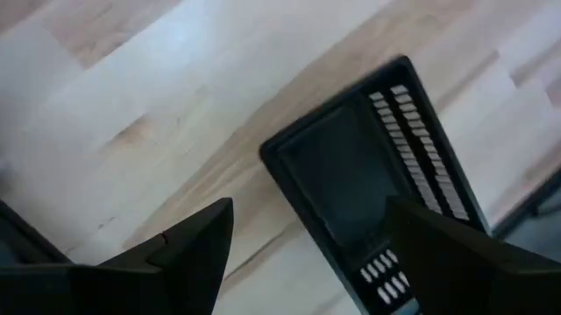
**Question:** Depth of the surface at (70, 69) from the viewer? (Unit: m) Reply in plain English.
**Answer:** The camera is separated from the surface at (70, 69) by 0.190m.

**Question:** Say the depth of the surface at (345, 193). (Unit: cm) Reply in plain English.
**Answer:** From where the picture was taken, the surface at (345, 193) is about 24.3cm away.

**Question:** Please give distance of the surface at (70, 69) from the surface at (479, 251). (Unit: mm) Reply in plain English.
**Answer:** Straight-line distance, the surface at (70, 69) to the surface at (479, 251): 242mm.

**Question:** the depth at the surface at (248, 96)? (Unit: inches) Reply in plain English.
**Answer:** Along the camera's viewing axis, the surface at (248, 96) is 8.5in out.

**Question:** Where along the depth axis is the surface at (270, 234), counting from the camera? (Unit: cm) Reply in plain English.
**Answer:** From where the picture was taken, the surface at (270, 234) is about 23.6cm away.

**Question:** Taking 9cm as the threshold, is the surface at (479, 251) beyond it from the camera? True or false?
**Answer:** false

